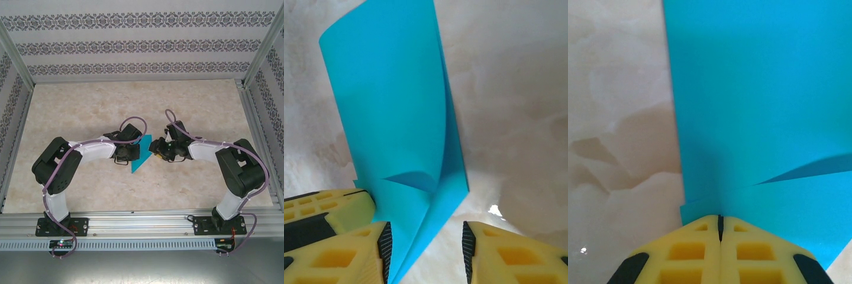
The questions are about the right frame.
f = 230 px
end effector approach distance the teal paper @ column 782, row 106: 1 in
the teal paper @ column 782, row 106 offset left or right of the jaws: 1 in to the right
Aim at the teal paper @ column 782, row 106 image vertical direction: up
